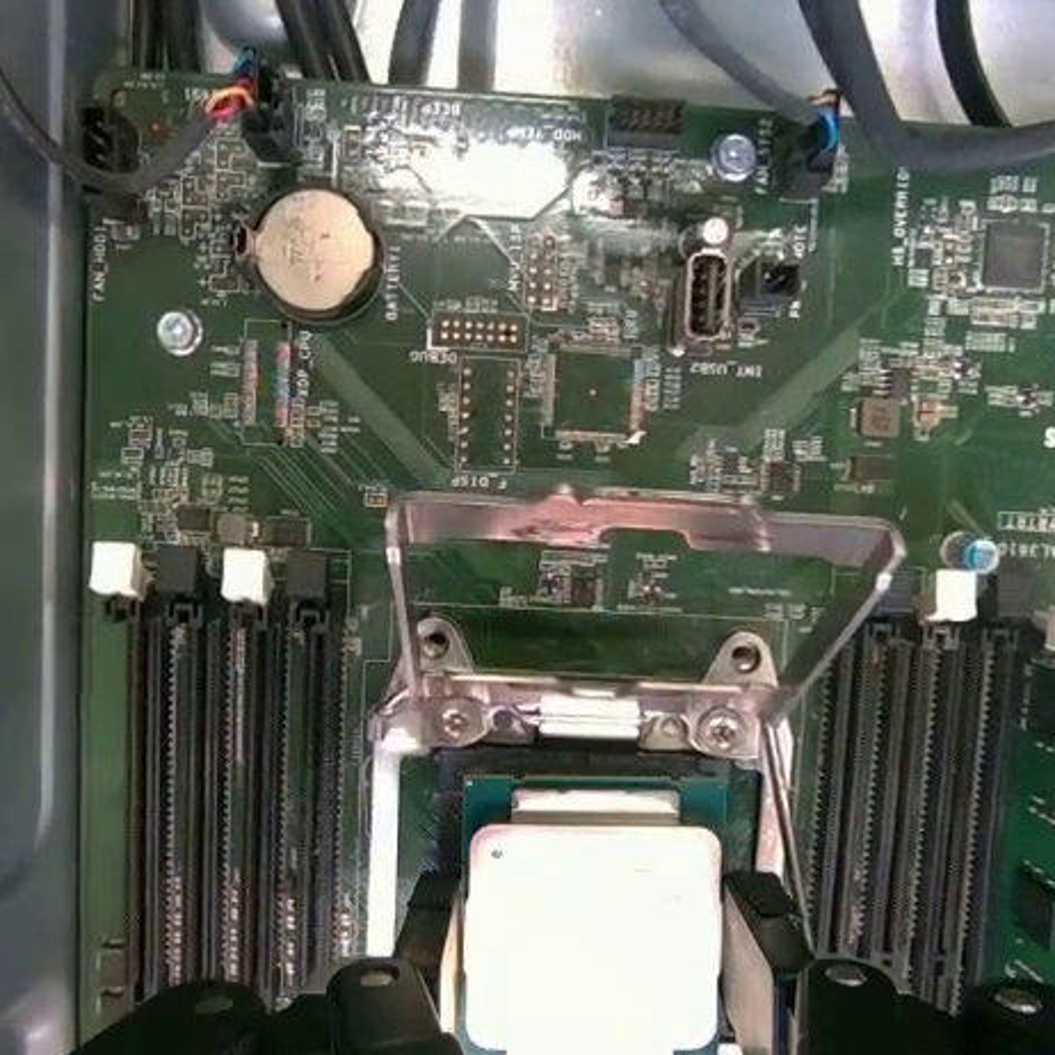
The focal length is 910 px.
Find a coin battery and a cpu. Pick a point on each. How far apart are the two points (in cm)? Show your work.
Coin battery: at (313, 254), depth ≈ 15.2 cm
Cpu: at (594, 935), depth ≈ 15.0 cm
Offset in the image plane ≈ 12.3 cm
Depth offset = 15.2 − 15.0 = 0.2 cm
Distance = √(offset in the image plane² + depth offset²) = √(12.3² + 0.2²) = 12.3 cm
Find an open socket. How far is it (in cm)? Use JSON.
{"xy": [419, 827], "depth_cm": 16.4}
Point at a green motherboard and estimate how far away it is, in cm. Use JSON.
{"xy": [907, 343], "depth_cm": 16.2}
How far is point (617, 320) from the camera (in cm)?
16.0
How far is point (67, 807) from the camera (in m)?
0.161
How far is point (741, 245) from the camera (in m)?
0.160
